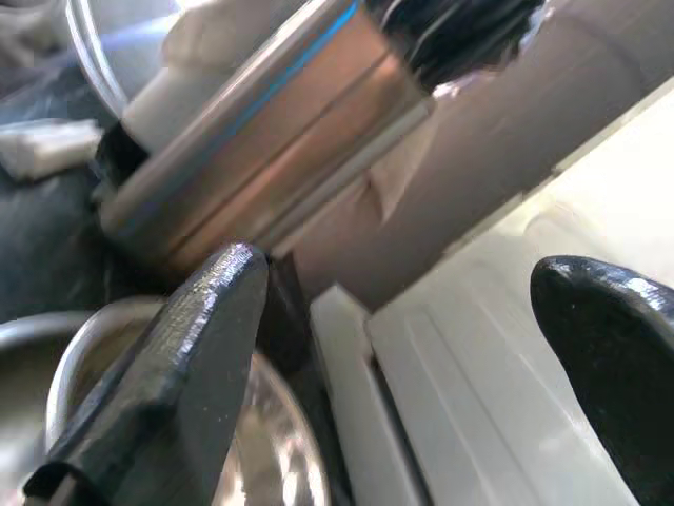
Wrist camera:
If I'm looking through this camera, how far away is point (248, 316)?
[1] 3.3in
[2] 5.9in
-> [1] 3.3in
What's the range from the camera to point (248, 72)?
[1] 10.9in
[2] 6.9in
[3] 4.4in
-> [1] 10.9in
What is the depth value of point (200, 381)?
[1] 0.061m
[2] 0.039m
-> [1] 0.061m
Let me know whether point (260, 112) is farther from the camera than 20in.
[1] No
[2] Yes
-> [1] No
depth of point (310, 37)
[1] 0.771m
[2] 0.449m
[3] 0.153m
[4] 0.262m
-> [4] 0.262m
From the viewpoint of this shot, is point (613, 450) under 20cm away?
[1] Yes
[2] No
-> [1] Yes
